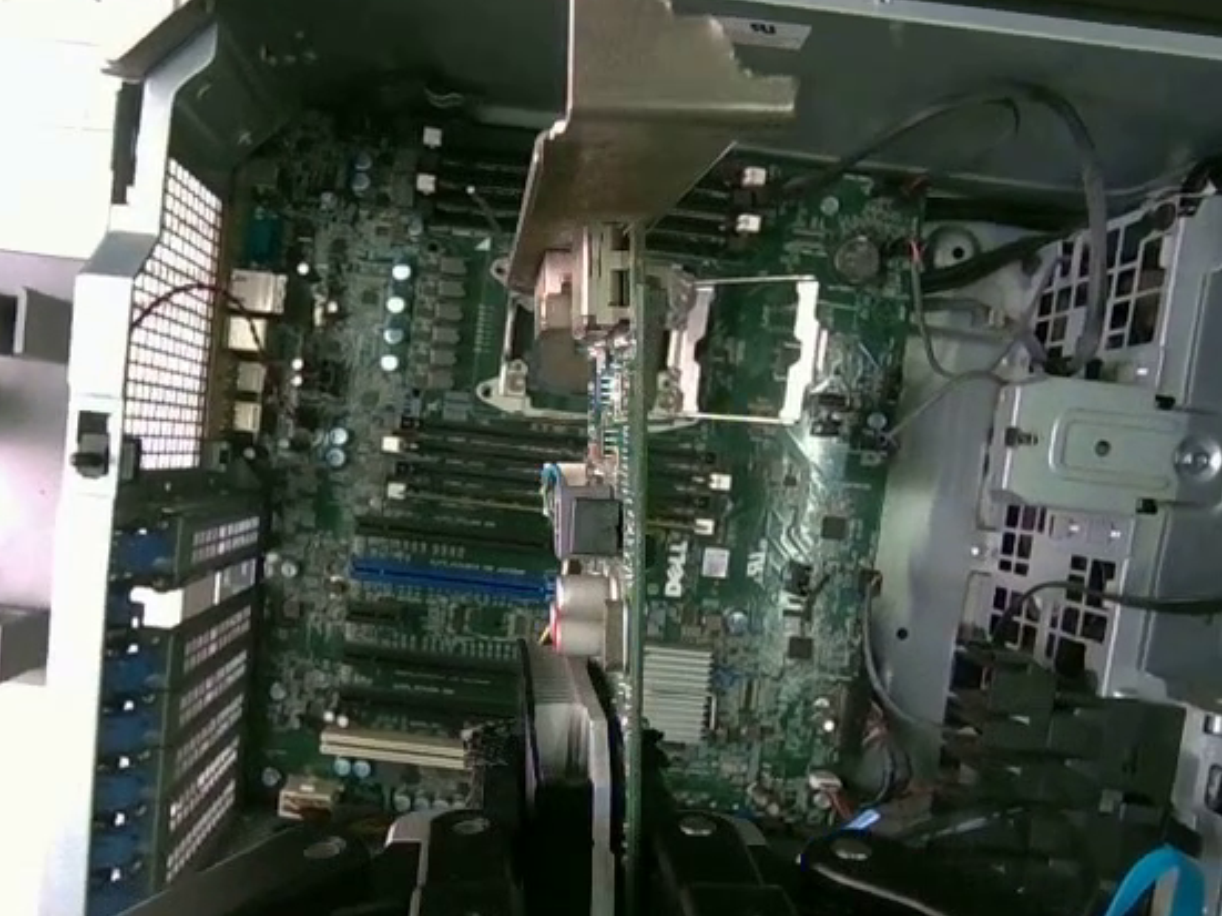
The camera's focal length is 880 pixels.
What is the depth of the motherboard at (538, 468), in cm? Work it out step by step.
Physical size ~ 29.3 cm
Edges: (256, 464), (884, 475)
Size in pixels = sqrt((884 - 256)**2 + (475 - 464)**2) = 628 px
Depth = focal length * physical size / size in pixels = 880 * 29.3 / 628 = 41.1 cm
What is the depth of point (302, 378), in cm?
39.9
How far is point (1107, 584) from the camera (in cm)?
34.1
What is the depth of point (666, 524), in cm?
40.3
